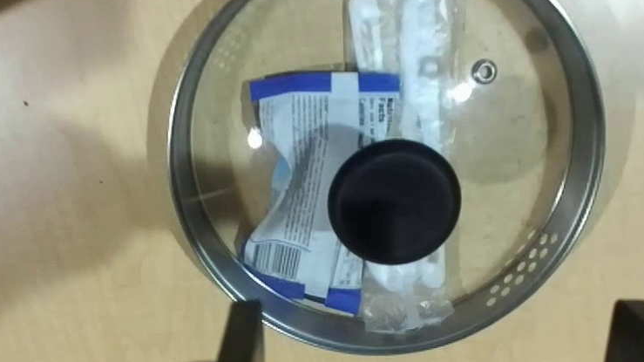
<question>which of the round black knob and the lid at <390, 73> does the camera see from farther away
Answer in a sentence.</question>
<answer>When the round black knob and the lid at <390, 73> are compared by camera distance, the farther is the lid.</answer>
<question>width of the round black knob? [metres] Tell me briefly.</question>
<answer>The round black knob measures 0.053 m across.</answer>
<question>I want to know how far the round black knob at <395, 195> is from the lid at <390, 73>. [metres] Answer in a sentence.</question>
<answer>As the crow flies, the round black knob at <395, 195> to the lid at <390, 73> is 0.083 m.</answer>
